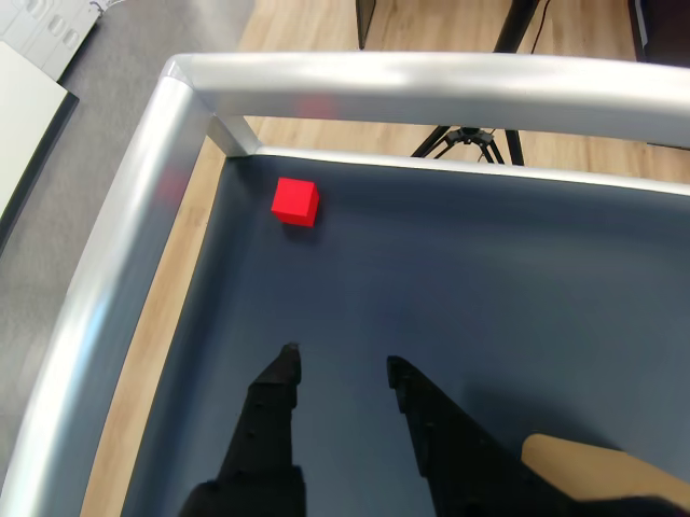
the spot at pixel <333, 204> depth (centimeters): 24
